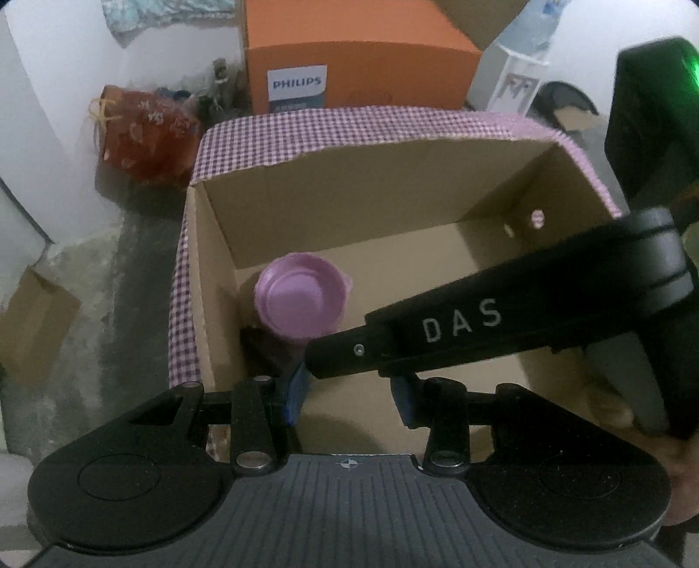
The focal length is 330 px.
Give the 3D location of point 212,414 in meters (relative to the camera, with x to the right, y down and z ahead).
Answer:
(-0.042, 0.039, 0.089)

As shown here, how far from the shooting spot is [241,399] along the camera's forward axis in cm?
8.8

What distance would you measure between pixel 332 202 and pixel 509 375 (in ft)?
0.68

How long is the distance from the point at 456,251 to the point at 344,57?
382mm

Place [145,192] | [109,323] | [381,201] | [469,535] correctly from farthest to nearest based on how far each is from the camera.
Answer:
[145,192], [109,323], [381,201], [469,535]

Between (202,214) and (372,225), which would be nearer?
(202,214)

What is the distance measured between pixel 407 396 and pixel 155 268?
89.0cm

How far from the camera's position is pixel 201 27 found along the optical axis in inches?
31.43

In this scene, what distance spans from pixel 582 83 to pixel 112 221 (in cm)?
240.7

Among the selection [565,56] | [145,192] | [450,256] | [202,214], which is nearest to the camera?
[202,214]

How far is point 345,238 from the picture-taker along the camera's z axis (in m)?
0.29

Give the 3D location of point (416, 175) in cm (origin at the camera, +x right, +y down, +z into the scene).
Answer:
(5.0, -8.7, 24.1)

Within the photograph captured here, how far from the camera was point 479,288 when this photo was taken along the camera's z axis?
6.5 centimetres

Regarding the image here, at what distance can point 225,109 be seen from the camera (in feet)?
3.31

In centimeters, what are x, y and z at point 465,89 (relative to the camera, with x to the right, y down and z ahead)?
(23.0, -39.8, 54.0)

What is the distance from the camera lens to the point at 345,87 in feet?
1.62

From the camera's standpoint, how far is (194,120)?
82.1cm

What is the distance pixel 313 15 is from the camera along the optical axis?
0.42 m

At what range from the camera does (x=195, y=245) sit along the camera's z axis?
160 mm

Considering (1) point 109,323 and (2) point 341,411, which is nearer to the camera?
(2) point 341,411

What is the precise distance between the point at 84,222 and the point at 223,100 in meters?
0.65

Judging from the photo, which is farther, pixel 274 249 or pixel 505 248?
pixel 505 248

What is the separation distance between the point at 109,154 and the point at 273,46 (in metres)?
0.55
